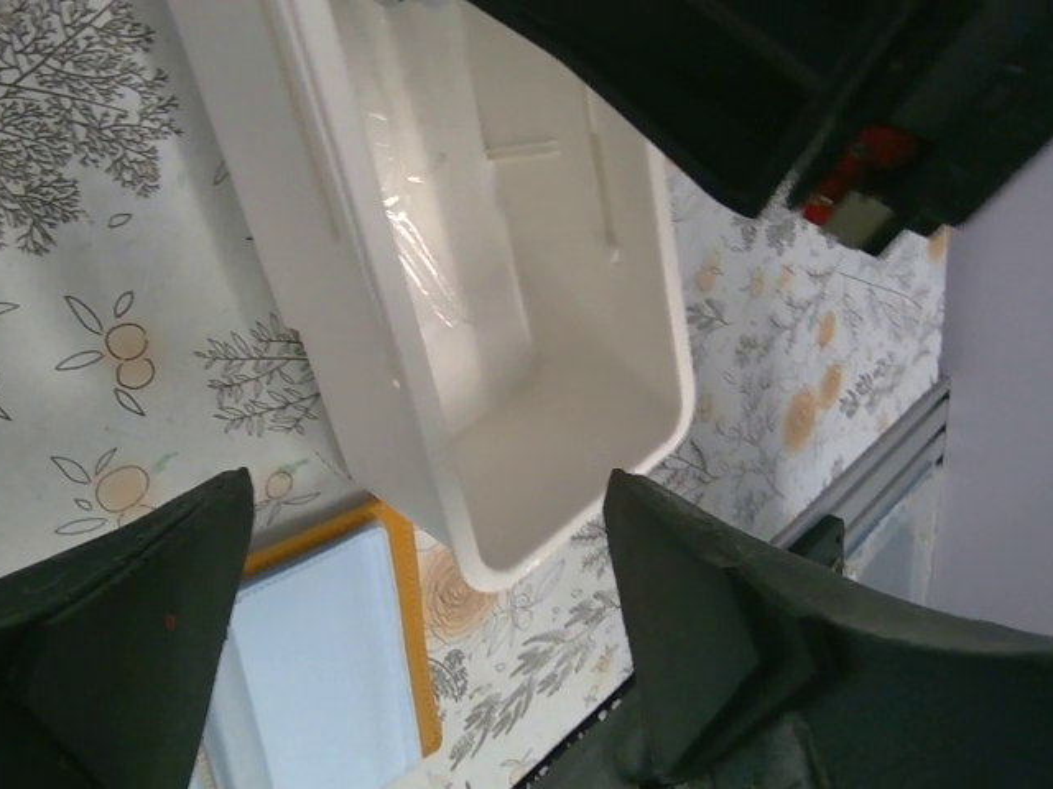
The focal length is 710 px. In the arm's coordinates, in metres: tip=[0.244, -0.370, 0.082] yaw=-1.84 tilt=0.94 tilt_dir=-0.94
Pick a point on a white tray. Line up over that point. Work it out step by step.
White tray: pixel (504, 385)
Going straight down, the gripper lands at: (278, 434)
Offset right in the picture ≈ 0.081 m
Offset up in the picture ≈ 0.006 m
Picture right, in the arm's axes = (cos(yaw), sin(yaw)) = (cos(-1.84), sin(-1.84)) = (-0.266, -0.964)
Picture up, in the arm's axes = (-sin(yaw), cos(yaw)) = (0.964, -0.266)
Move = offset right × picture right + offset up × picture up = 0.081 × (-0.266, -0.964) + 0.006 × (0.964, -0.266) = (-0.016, -0.080) m
Goal = tip + move = (0.244, -0.370) + (-0.016, -0.080) = (0.228, -0.450) m
Length of the move = √((-0.016)² + (-0.080)²) = 0.082 m
Lined up before moving (within 0.02 m)? 0.082 ≥ 0.02, so no
